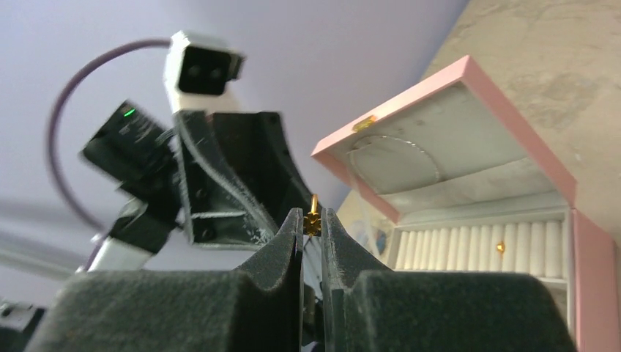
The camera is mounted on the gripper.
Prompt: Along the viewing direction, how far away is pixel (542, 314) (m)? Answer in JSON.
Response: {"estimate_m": 0.032}

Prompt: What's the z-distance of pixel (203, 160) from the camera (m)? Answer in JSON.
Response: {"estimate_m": 0.216}

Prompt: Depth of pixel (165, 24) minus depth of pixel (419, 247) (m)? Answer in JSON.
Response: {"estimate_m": 0.169}

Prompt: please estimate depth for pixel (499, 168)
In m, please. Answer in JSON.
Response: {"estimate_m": 0.311}

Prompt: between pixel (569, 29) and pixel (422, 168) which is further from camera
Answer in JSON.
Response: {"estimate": "pixel (569, 29)"}

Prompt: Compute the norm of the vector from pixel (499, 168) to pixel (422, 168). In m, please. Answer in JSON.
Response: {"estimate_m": 0.082}

